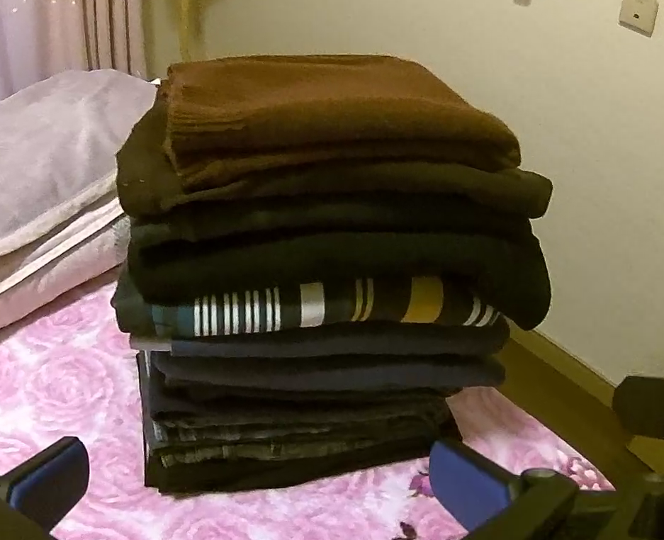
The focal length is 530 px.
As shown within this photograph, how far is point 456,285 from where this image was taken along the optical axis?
362 mm

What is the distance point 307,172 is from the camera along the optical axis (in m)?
0.316

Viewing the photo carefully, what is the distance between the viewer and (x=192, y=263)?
327 millimetres

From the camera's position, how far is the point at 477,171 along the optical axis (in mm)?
334

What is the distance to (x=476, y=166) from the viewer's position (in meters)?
0.339

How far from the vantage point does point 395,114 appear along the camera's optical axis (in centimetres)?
31.0

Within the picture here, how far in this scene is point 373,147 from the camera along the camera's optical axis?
318mm

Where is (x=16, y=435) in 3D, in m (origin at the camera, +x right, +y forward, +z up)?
(-0.319, 0.447, -0.163)

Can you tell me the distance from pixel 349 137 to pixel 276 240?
8.0 cm

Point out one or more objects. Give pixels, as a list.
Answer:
- bed cover (270, 534)

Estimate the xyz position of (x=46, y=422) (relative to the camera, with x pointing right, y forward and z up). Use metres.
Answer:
(-0.300, 0.481, -0.157)

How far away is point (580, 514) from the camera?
0.271ft
